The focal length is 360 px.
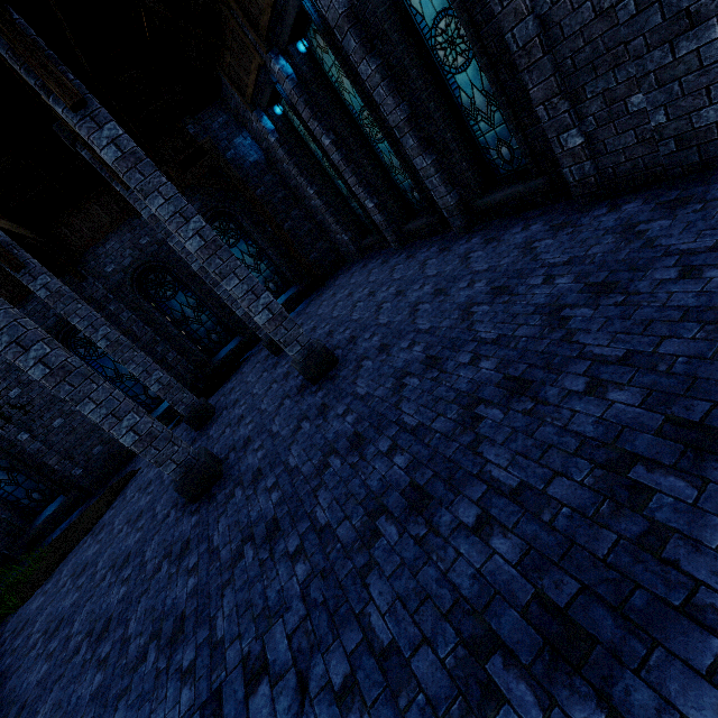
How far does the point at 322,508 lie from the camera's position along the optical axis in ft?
13.6

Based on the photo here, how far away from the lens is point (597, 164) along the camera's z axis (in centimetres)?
510

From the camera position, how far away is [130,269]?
1194 centimetres

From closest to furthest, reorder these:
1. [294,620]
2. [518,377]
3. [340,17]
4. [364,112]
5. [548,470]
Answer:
[548,470] < [294,620] < [518,377] < [340,17] < [364,112]

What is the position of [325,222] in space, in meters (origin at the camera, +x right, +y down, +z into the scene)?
(-1.26, -5.19, 13.67)

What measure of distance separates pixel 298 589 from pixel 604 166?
6568 millimetres

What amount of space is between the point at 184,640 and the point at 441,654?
3.23 m

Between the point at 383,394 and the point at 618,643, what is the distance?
362 centimetres

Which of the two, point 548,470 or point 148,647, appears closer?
point 548,470

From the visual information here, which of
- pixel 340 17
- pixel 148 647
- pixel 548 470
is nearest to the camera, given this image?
pixel 548 470

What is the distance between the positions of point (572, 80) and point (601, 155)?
1049mm

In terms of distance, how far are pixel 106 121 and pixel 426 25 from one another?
526 centimetres

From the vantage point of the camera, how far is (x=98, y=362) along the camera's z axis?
41.1 ft

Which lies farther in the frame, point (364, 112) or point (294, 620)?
point (364, 112)

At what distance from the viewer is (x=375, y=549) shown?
10.7 feet

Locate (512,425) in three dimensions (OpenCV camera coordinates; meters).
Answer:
(1.41, 0.62, 3.31)

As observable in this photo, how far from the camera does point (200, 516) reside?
604 cm

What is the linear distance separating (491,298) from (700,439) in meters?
3.26

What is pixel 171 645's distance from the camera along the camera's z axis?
407 cm

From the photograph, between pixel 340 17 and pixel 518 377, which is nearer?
pixel 518 377

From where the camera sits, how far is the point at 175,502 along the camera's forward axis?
725 cm

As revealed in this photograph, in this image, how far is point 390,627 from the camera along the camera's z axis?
2648mm

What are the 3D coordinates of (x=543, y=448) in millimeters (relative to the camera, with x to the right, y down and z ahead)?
(1510, 730, 2938)
